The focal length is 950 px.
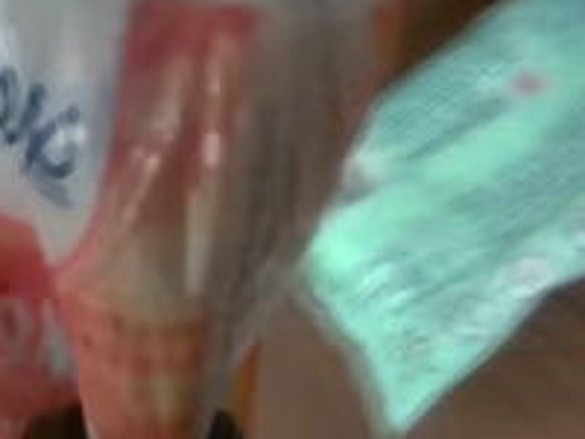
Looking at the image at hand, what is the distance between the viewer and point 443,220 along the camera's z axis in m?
0.246

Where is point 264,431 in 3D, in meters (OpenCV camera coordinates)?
(-0.010, 0.065, 0.304)

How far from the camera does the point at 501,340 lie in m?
0.273

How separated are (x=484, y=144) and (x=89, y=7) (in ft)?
0.588

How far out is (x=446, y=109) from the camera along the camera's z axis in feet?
0.817

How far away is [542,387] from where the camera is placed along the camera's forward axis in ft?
0.880

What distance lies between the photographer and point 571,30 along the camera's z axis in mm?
236

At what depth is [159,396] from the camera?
0.079 metres

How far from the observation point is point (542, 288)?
23.0cm

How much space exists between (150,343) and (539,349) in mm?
206

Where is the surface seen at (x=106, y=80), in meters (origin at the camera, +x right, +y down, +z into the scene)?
(-0.015, -0.011, 0.076)

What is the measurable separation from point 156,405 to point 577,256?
0.163m

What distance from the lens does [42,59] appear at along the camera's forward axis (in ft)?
0.250

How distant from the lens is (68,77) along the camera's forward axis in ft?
0.250

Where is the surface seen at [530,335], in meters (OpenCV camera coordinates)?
(0.061, 0.029, 0.269)
